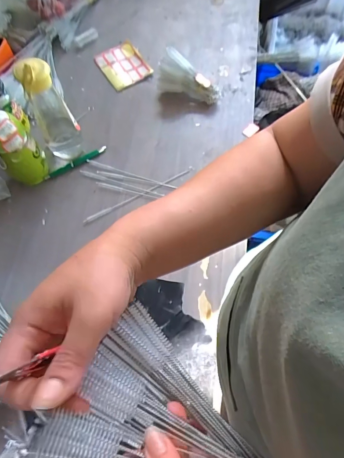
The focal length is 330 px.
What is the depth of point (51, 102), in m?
0.557
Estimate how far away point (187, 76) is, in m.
0.689
